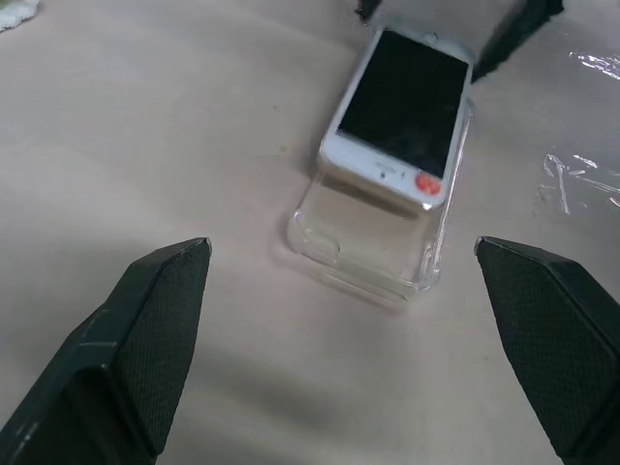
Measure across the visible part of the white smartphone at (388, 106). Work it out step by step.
True size ≈ 5.6 cm
Opposite edges: (347, 91), (460, 134)
Apparent size = √((460 − 347)² + (134 − 91)²) = 121 px
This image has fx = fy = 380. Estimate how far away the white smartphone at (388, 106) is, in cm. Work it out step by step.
Depth = focal length × true size / apparent size = 380 × 5.6 / 121 = 17.6 cm
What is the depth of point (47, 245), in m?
0.123
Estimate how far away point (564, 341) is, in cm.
6.6
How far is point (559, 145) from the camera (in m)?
0.200
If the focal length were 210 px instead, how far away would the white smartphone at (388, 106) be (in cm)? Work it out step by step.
Depth = focal length × true size / apparent size = 210 × 5.6 / 121 = 9.7 cm
